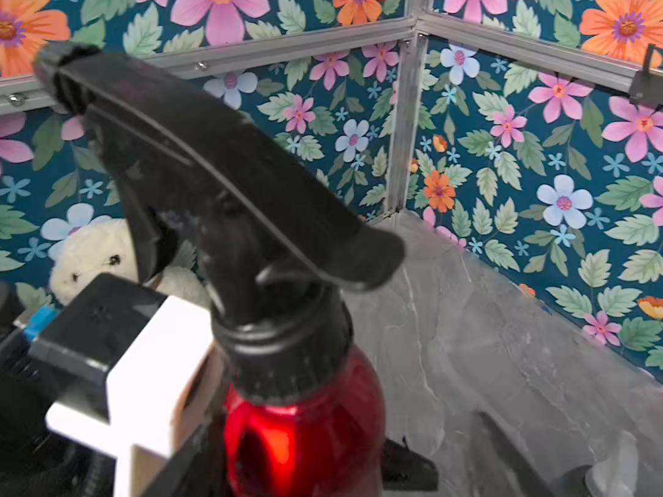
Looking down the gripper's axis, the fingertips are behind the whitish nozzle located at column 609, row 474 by 16.3 centimetres.
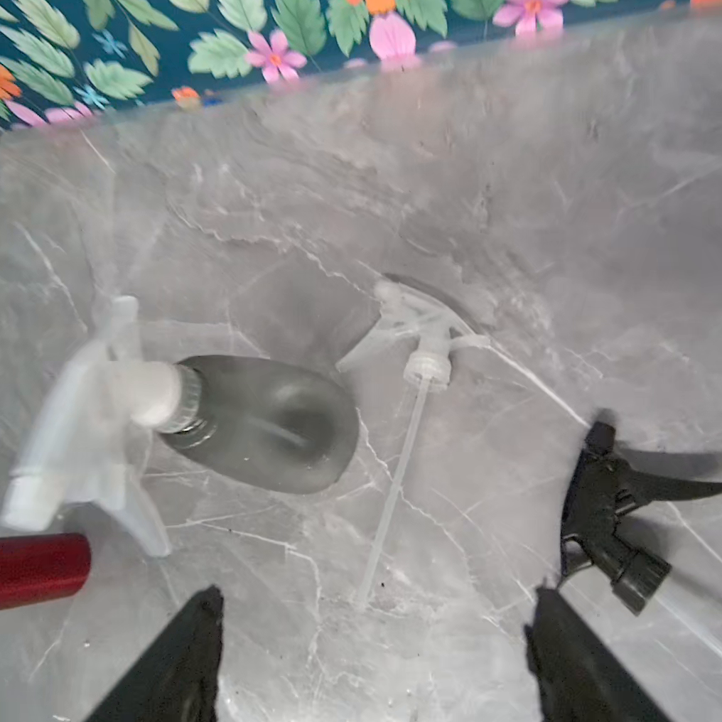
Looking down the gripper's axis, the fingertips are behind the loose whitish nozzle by 23.1 centimetres.
